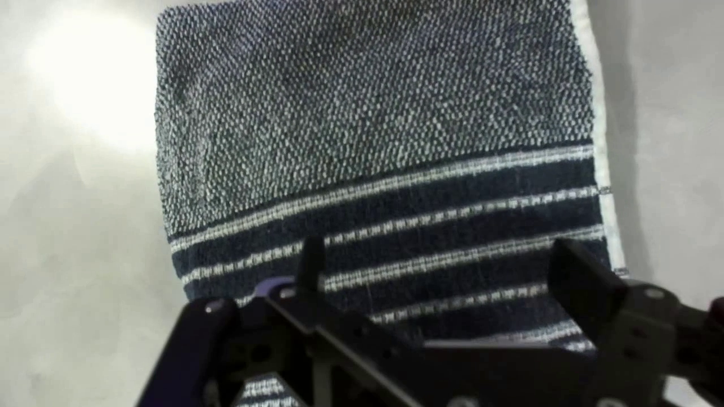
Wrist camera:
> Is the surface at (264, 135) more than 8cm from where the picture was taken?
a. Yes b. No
a. Yes
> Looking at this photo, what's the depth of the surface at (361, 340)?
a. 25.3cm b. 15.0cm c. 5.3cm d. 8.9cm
d. 8.9cm
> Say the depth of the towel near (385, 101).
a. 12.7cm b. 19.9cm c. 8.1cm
b. 19.9cm
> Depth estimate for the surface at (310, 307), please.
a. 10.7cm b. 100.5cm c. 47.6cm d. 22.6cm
a. 10.7cm
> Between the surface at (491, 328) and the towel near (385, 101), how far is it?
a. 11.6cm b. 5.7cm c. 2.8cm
a. 11.6cm
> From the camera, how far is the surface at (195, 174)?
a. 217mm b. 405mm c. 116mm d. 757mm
a. 217mm
